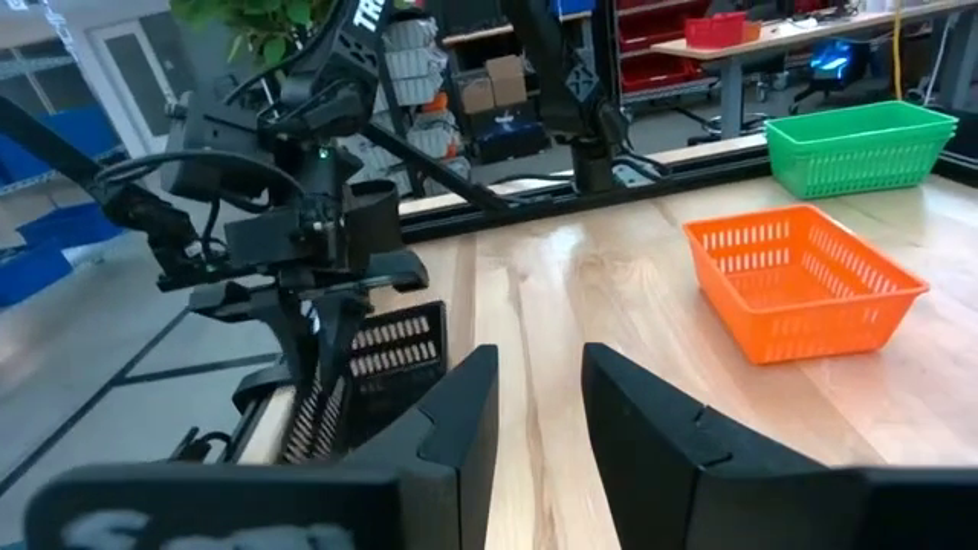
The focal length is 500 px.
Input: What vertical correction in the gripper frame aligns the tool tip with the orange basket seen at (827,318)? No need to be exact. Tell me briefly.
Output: It's 8cm down in the gripper's frame.
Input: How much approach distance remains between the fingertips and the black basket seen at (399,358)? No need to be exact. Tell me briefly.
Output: 27cm from the fingertips.
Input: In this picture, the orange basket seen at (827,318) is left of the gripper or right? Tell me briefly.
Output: I'd say right.
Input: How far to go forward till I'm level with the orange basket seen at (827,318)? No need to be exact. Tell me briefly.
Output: About 19cm along the axis.
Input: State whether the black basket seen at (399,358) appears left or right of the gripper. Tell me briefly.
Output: Should be left.
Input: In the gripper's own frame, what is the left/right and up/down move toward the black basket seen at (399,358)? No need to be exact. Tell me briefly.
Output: It's 9cm left and 15cm down in the gripper's frame.
